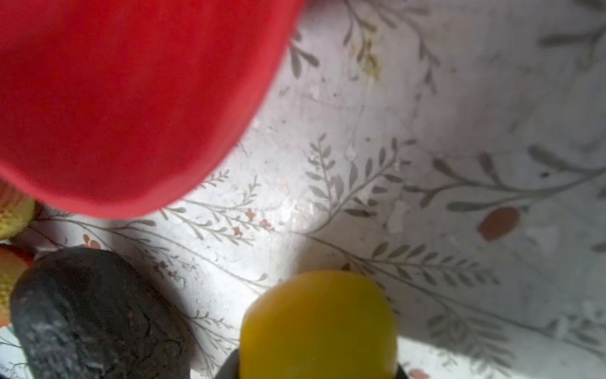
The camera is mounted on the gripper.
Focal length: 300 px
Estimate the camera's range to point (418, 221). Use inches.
3.4 inches.
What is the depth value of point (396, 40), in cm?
7.2 centimetres.
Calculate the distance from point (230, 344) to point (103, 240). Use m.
0.078 metres.
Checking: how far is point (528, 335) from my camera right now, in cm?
8.4 centimetres.
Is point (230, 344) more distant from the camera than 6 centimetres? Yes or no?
Yes.
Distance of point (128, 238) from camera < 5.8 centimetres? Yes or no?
No.
